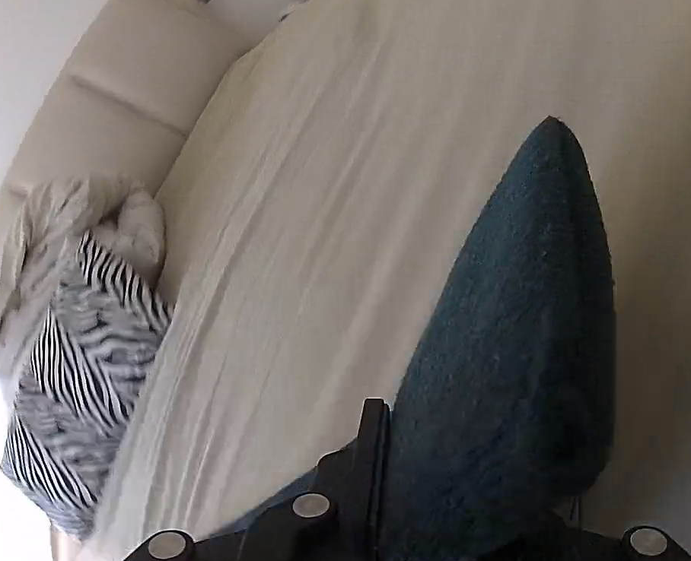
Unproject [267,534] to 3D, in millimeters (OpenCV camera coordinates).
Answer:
(-14, 42, 70)

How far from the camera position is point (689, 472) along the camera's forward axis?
0.104 metres

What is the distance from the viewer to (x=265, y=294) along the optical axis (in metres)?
0.396

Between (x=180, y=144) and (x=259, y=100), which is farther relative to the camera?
(x=180, y=144)

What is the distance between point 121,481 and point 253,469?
0.485 meters

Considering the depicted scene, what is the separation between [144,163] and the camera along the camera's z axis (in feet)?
5.143

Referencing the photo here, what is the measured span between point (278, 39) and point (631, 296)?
3.685ft

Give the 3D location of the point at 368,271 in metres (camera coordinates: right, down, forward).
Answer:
(0.014, -0.005, 0.285)

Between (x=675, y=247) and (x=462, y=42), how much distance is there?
23.9 centimetres

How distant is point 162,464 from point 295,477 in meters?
0.297

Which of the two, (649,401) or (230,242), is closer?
(649,401)

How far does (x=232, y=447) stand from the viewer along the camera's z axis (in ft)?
1.149

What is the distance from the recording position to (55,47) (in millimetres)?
1412

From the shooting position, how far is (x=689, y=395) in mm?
113

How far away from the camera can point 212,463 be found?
36.8cm

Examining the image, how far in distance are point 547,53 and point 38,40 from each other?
1.947 meters

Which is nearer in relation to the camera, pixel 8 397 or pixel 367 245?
pixel 367 245

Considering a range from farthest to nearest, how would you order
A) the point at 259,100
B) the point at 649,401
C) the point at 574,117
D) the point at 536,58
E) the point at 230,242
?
the point at 259,100
the point at 230,242
the point at 536,58
the point at 574,117
the point at 649,401

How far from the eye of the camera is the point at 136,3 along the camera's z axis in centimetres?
144.2

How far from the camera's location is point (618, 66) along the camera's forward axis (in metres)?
0.179

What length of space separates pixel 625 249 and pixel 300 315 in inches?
9.06

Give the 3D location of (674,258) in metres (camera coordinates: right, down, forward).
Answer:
(0.113, -0.008, 0.134)

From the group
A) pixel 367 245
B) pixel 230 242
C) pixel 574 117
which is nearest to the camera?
pixel 574 117
